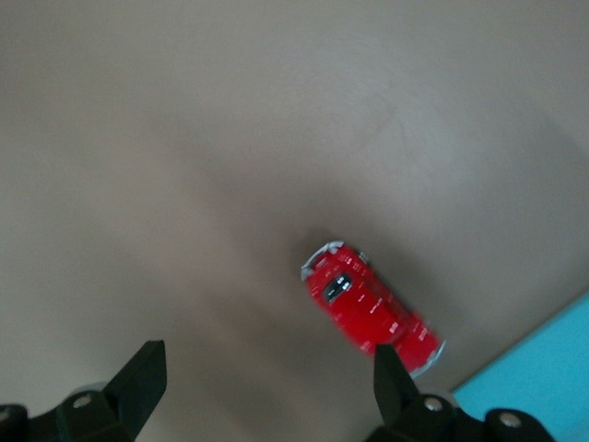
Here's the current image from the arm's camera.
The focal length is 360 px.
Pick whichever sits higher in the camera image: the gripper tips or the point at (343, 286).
The point at (343, 286).

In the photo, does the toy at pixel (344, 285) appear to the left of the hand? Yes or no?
No

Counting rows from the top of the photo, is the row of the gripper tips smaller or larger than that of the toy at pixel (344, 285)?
Larger.

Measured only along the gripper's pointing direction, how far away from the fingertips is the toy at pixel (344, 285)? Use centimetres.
Approximately 6.7 centimetres.

